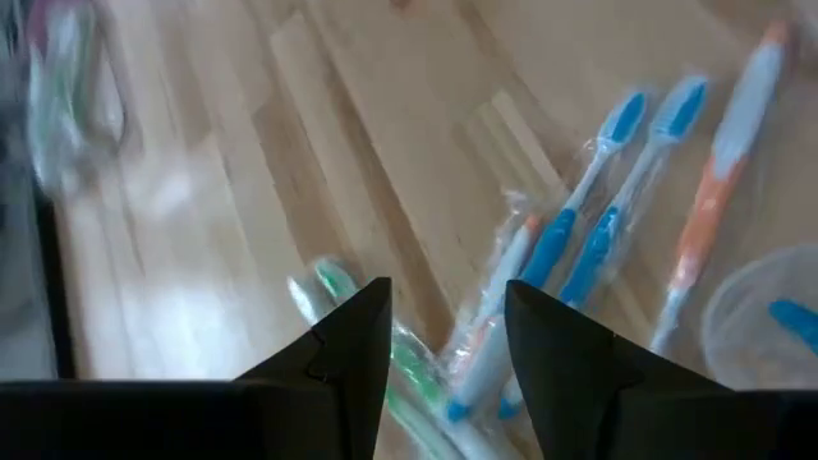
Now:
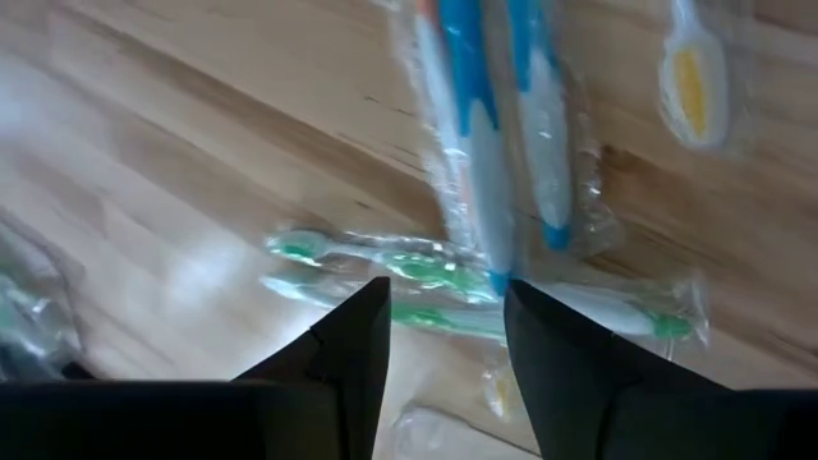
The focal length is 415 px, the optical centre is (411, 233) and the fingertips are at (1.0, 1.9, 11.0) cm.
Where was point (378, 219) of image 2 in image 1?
[403, 307]
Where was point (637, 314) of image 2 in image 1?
out of view
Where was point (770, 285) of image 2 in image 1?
out of view
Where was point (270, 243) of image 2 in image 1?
[315, 262]
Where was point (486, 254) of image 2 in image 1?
[459, 388]
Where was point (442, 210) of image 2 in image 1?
[450, 336]
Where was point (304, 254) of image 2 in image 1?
[332, 286]
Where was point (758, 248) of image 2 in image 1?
out of view
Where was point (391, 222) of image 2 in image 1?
[409, 316]
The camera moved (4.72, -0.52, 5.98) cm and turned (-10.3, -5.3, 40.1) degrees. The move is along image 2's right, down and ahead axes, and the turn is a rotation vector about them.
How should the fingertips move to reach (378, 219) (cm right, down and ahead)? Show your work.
Same point in image 1: (403, 307)
Lens distortion: small
Corrected for the turn = (403, 307) rotated by (10.3, 5.3, -40.1) degrees = (463, 213)
Disparity in x = 463 − 378 = 85 px
Pixels from centre = 463 − 411 = 52 px
Depth = (focal length × move right − pixels from centre × move ahead) ÷ disparity = (415 × 4.72 − 52 × 5.98) ÷ 85 = (1958.8 − 310.96) ÷ 85 = 1647.84 ÷ 85 = 19.4 cm
Right of the camera = (x − centre x) × depth ÷ focal length = (378 − 411) × 19.4 ÷ 415 = -1.5 cm
Down from the camera = (y − centre y) × depth ÷ focal length = (219 − 233) × 19.4 ÷ 415 = -0.7 cm
Offset = (right, down, depth) − fingertips = (-1.5, -0.7, 19.4) − (1.0, 1.9, 11.0) = (-2.5, -2.6, 8.4) cm
If I closed now, would that point be between the fingertips? no
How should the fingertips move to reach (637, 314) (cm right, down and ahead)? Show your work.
Same point in image 1: out of view, so can't triangulate
Depth ≈ 14.7 cm
Right of the camera = (x − centre x) × depth ÷ focal length = (637 − 411) × 14.7 ÷ 415 = 8.0 cm
Down from the camera = (y − centre y) × depth ÷ focal length = (314 − 233) × 14.7 ÷ 415 = 2.9 cm
Offset = (right, down, depth) − fingertips = (8.0, 2.9, 14.7) − (1.0, 1.9, 11.0) = (7.0, 1.0, 3.7) cm
If I closed now, would that point be between the fingertips? no
